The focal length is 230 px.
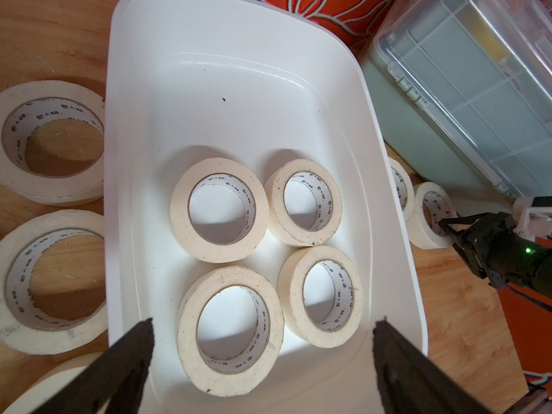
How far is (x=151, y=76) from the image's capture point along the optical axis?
0.941 feet

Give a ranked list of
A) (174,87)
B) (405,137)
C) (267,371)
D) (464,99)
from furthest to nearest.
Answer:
(405,137) > (464,99) > (174,87) > (267,371)

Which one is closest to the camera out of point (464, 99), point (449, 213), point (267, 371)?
point (267, 371)

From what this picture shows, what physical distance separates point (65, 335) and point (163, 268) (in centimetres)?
9.3

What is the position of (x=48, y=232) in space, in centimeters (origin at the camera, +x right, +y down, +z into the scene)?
(-20.2, 2.1, 19.1)

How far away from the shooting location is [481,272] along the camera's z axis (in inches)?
16.06

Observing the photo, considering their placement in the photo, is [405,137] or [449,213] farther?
[449,213]

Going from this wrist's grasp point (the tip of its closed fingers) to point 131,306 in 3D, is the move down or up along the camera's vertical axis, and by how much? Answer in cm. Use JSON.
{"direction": "down", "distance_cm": 3.0}

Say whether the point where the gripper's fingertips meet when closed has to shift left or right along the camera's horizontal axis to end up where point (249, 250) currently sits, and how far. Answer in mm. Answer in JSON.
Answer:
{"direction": "left", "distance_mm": 24}

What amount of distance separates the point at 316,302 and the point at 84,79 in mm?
400

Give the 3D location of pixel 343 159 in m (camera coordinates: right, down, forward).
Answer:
(0.108, -0.074, 0.386)

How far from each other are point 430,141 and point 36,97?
0.526 m

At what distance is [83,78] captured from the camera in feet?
0.848

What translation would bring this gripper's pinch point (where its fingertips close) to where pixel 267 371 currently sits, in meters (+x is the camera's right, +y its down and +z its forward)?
(-0.002, 0.114, 0.152)

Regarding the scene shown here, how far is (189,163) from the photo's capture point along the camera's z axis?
29.4 cm

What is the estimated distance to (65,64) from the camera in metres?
0.253

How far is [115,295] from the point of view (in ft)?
0.528

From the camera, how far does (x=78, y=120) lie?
24.9 cm

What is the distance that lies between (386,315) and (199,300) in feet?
0.840

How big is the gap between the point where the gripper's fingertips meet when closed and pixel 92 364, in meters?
0.057

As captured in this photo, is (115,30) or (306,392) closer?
(115,30)

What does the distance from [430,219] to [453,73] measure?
9.71 inches

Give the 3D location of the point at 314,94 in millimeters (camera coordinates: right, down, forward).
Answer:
(66, -185, 405)

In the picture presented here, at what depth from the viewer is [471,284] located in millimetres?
503

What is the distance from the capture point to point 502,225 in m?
0.391

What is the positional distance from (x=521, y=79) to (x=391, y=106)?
0.148m

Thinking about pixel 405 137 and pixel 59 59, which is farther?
pixel 405 137
